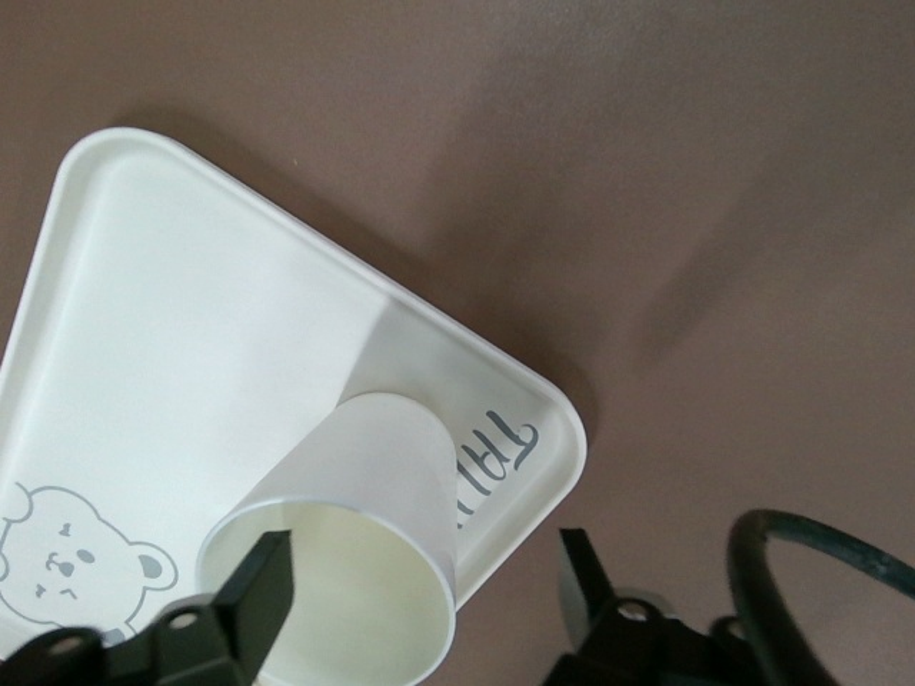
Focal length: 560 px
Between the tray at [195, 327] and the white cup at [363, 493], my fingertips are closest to the white cup.
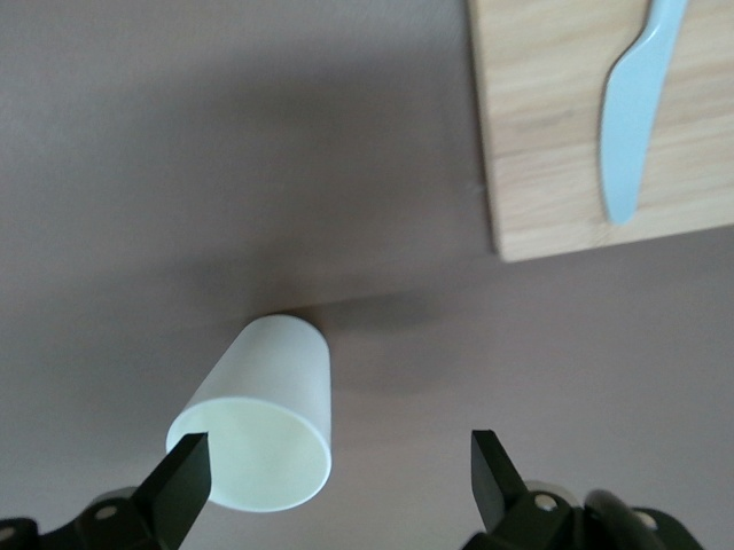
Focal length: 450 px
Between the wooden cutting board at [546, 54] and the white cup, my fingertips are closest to the white cup.
